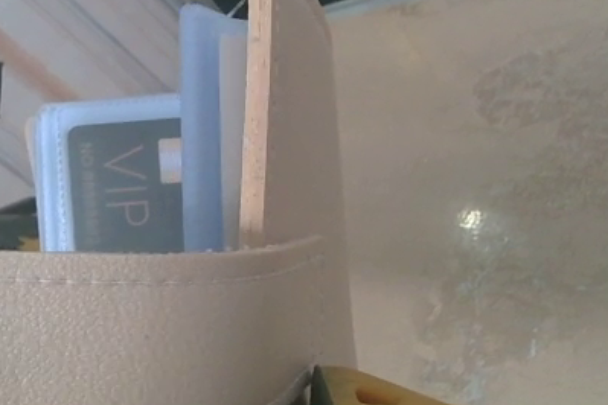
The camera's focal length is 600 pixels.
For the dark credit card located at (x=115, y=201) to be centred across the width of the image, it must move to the right.
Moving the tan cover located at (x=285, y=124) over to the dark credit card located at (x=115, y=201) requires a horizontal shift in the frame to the left.
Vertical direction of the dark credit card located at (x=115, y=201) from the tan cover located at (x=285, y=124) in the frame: down
